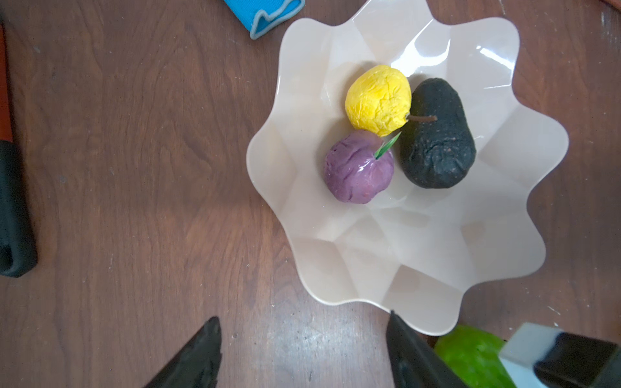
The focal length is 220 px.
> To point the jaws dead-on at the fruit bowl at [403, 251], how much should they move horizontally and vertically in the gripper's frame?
right 0.092 meters / down 0.044 meters
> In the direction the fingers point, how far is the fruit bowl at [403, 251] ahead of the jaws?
roughly 0.098 meters
